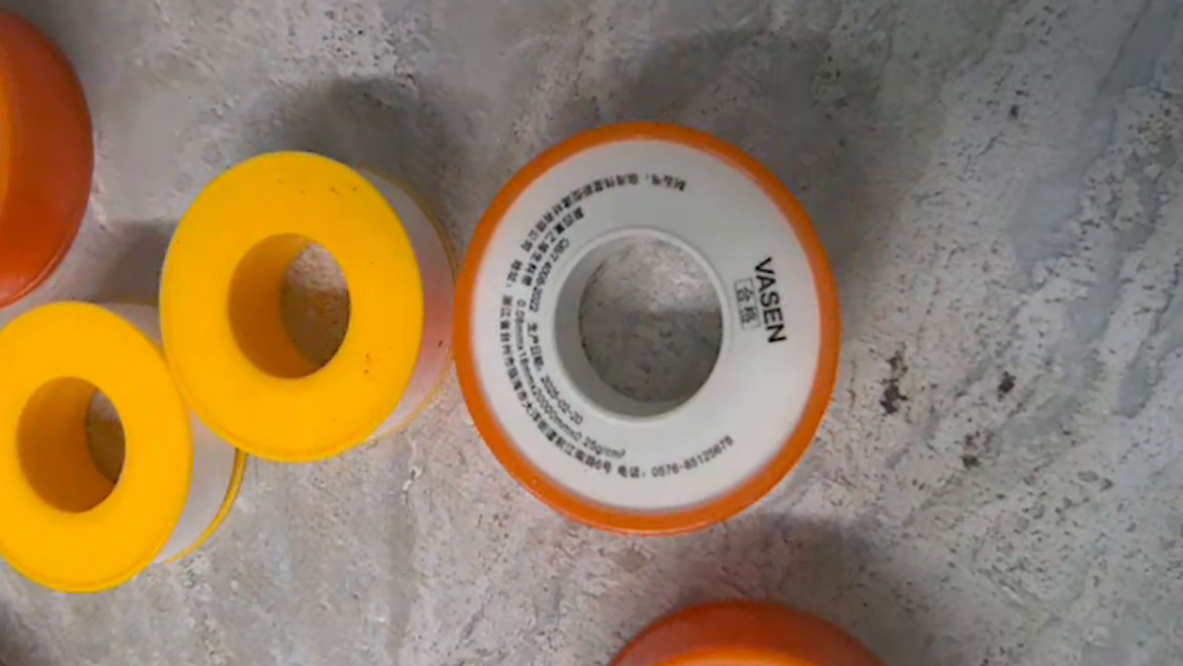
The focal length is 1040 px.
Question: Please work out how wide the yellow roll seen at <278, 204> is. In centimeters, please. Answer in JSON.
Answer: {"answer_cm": 5.9}

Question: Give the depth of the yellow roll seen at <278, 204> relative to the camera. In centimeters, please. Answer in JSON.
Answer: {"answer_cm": 20.5}

